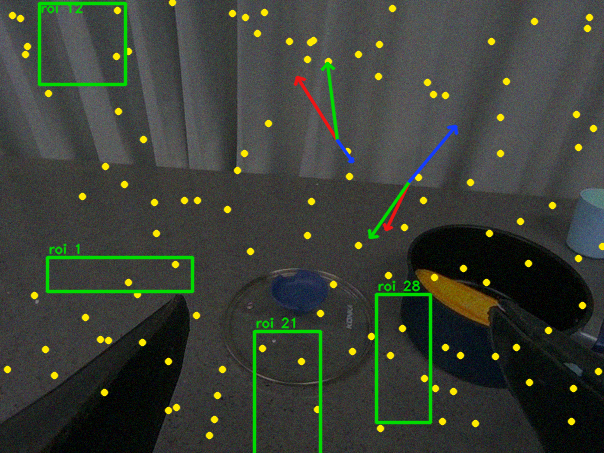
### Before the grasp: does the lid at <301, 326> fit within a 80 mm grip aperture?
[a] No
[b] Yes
a

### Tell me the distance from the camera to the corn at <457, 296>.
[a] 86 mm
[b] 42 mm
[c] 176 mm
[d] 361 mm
d

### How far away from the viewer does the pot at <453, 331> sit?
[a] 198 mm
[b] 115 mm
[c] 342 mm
c

